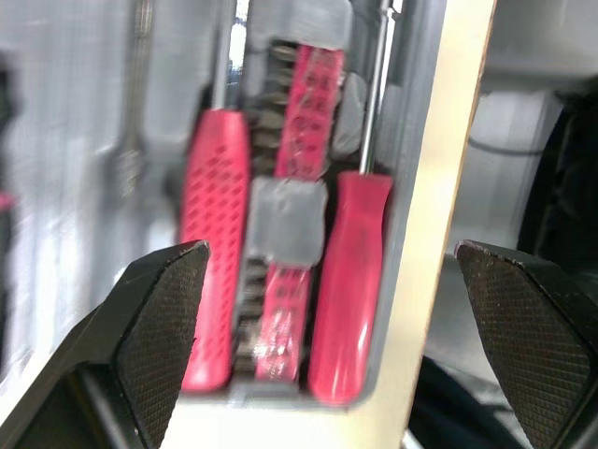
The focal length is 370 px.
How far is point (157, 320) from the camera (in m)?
0.07
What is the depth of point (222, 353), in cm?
13.6
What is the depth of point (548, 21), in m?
0.27
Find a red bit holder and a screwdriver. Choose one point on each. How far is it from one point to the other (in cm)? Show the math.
Red bit holder: at (319, 65), depth ~ 12.9 cm
Screwdriver: at (217, 180), depth ~ 12.6 cm
Gap in the image plane ~ 5.4 cm
Depth gap = 12.9 - 12.6 = 0.3 cm
Distance = sqrt(gap in the image plane**2 + depth gap**2) = sqrt(5.4**2 + 0.3**2) = 5.4 cm
